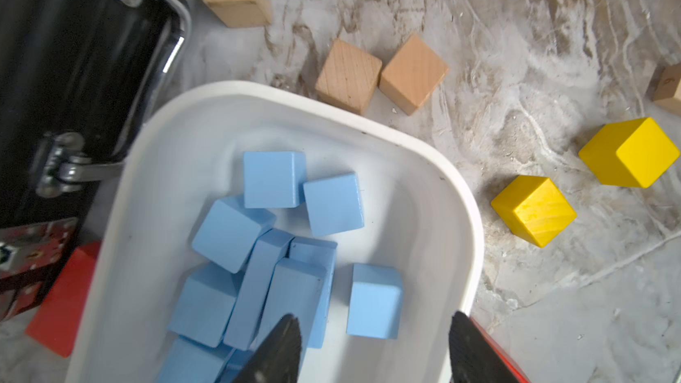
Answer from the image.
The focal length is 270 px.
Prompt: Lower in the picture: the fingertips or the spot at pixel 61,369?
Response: The spot at pixel 61,369 is lower in the picture.

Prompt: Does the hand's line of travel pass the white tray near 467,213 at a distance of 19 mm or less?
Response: no

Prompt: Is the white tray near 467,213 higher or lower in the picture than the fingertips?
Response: The white tray near 467,213 is higher in the picture.

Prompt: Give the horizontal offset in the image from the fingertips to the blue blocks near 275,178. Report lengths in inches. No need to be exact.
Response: 2 in to the left or so.

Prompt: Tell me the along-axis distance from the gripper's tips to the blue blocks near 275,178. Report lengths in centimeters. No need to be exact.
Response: I'd say 7 cm.

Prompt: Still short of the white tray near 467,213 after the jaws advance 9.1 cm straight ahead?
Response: no

